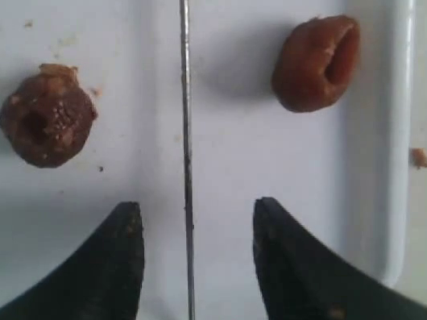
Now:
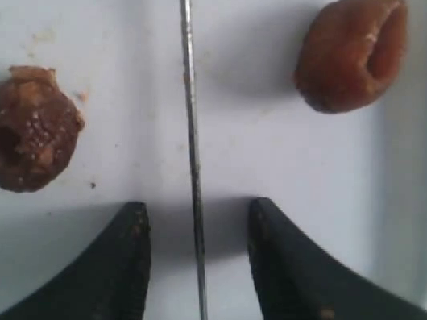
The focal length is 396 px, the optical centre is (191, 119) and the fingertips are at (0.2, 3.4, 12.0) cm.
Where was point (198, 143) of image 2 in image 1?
[191, 134]
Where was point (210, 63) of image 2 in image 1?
[203, 68]
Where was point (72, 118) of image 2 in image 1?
[88, 109]
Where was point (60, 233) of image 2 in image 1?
[71, 209]
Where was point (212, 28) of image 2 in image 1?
[206, 40]
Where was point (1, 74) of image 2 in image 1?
[31, 71]
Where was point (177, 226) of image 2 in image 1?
[172, 206]
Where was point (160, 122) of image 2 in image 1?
[160, 117]
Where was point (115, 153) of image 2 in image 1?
[121, 141]
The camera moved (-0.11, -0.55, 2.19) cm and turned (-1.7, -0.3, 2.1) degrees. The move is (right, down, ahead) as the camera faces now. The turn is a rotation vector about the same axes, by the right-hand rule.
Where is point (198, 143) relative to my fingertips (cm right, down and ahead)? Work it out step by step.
Match in image 1: (191, 134)
Lens distortion: small
Corrected for the turn = (191, 134) rotated by (1.7, 0.3, -2.1) degrees = (193, 122)
Disparity in y = 122 - 143 = -21 px
Pixels from centre = 122 - 119 = 3 px
Depth = (focal length × move down - pixels from centre × move ahead) / disparity = (396 × (-0.55) - 3 × 2.19) / (-21) = (-217.8 - 6.57) / (-21) = -224.37 / (-21) = 10.7 cm
Right of the camera = (x - centre x) × depth / focal length = (198 - 191) × 10.7 / 396 = 0.2 cm
Down from the camera = (y - centre y) × depth / focal length = (143 - 119) × 10.7 / 396 = 0.6 cm
Offset = (right, down, depth) - fingertips = (0.2, 0.6, 10.7) - (0.2, 3.4, 12.0) = (0.0, -2.8, -1.3) cm
Between the fingers? no
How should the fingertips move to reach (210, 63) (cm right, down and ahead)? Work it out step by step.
Match in image 1: (203, 68)
Lens distortion: small
Corrected for the turn = (203, 68) rotated by (1.7, 0.3, -2.1) degrees = (203, 56)
Disparity in x = 203 - 210 = -7 px, too small to triangulate
Depth by eye ≈ 10.6 cm
Right of the camera = (x - centre x) × depth / focal length = (210 - 191) × 10.6 / 396 = 0.5 cm
Down from the camera = (y - centre y) × depth / focal length = (63 - 119) × 10.6 / 396 = -1.5 cm
Offset = (right, down, depth) - fingertips = (0.5, -1.5, 10.6) - (0.2, 3.4, 12.0) = (0.3, -4.9, -1.4) cm
Between the fingers? no
